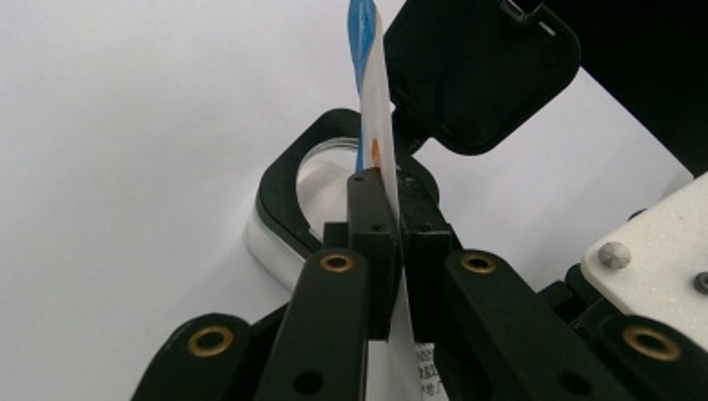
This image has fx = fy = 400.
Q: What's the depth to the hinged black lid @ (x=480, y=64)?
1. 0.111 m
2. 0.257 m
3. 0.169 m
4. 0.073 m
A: 3.
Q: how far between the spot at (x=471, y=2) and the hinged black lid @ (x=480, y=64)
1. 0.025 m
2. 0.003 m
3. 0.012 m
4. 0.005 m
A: 1.
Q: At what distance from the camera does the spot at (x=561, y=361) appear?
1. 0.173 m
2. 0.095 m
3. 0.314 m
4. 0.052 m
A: 4.
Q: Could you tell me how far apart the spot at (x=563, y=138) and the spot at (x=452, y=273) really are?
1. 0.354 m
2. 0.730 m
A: 1.
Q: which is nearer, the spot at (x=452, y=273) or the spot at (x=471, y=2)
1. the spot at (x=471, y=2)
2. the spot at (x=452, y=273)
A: 2.
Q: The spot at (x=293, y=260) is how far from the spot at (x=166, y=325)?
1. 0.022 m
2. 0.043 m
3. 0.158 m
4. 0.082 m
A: 4.
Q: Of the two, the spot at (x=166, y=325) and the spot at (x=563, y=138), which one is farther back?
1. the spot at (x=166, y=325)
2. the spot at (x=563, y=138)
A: 2.
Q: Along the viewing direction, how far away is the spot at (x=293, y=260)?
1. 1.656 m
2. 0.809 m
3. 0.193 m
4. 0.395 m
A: 3.
